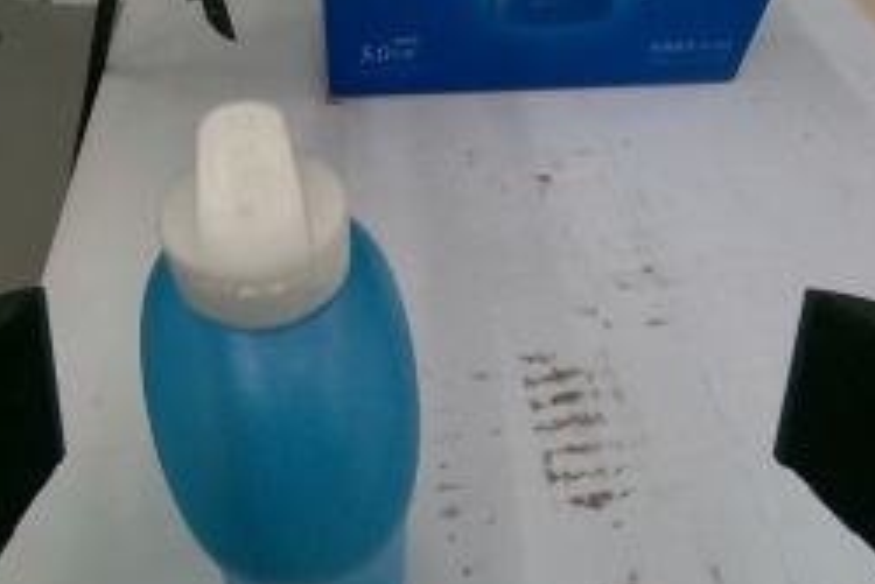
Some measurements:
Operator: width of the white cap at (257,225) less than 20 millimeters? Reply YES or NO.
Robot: NO.
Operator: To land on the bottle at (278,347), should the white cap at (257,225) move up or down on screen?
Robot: down
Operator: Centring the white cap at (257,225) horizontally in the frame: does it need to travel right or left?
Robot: right
